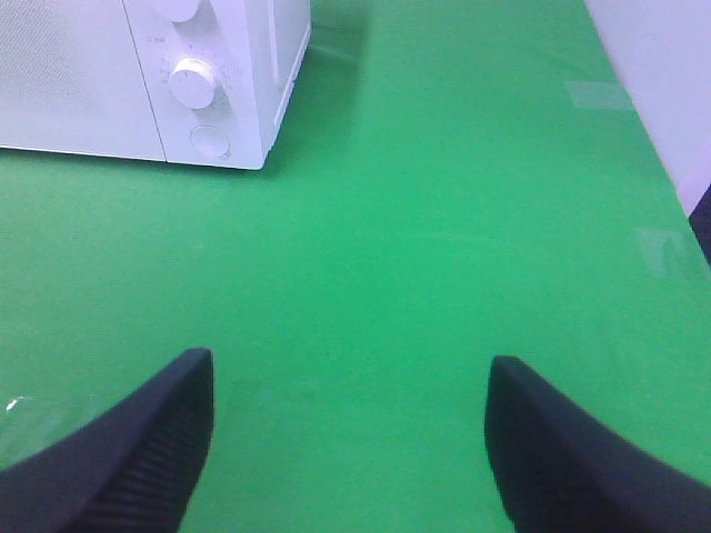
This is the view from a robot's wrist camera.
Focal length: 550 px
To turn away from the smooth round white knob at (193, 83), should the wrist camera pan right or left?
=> right
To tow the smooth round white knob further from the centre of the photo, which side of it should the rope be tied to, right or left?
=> left
